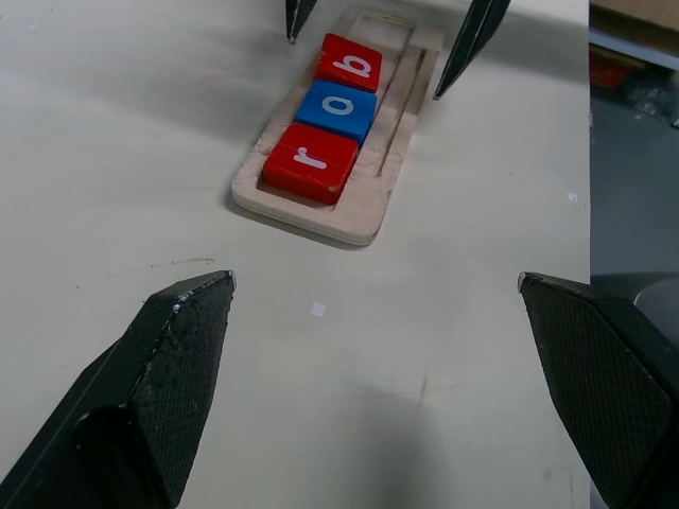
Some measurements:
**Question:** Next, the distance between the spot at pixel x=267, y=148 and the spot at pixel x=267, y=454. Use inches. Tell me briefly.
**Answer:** Approximately 4.6 inches.

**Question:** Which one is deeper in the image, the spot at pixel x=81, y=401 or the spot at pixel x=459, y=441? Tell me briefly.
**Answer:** The spot at pixel x=459, y=441, it's more distant.

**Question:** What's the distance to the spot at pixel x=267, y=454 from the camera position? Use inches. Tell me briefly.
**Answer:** 4.6 inches.

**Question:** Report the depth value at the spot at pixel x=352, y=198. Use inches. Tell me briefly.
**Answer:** I'd say 6.6 inches.

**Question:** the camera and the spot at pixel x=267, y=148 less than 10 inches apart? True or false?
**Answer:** True

